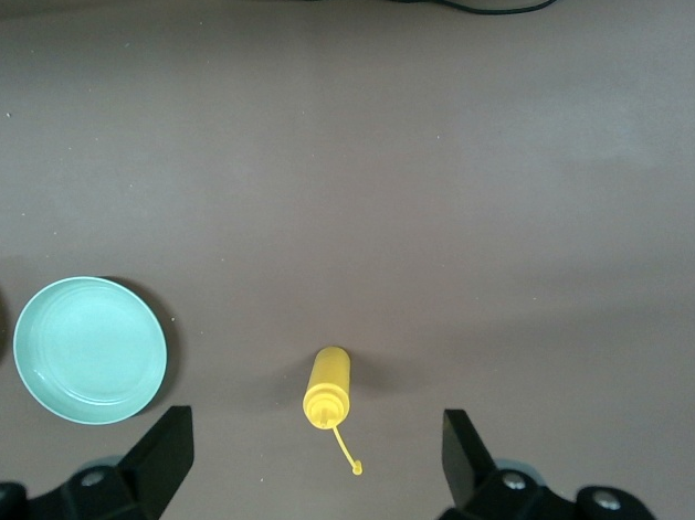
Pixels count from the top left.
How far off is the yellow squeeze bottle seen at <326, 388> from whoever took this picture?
roughly 438 mm

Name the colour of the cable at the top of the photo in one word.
Black

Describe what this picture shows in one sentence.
A robot's gripper fingers reach in from the bottom edge over a plain grey surface where a round dish and a squeeze bottle with an attached cap lie apart from each other.

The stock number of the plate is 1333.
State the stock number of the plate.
Stock number 1333

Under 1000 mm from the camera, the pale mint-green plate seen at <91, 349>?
yep

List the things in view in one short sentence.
There is a plate, a squeeze bottle, a cable and two gripper fingers.

